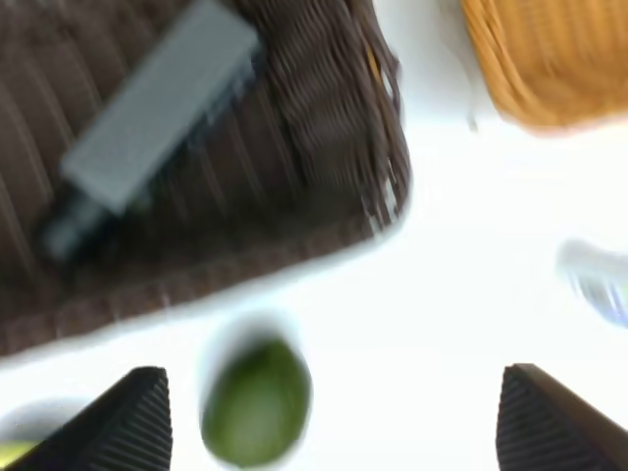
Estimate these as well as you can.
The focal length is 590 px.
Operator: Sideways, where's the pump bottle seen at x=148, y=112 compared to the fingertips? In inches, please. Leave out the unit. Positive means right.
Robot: -3.0
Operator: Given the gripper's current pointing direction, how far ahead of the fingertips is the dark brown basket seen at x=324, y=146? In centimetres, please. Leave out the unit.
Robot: 19.2
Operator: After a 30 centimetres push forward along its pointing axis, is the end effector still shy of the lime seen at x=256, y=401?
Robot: no
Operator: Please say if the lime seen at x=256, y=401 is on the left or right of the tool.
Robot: left
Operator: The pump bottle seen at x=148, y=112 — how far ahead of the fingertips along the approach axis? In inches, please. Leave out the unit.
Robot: 6.3
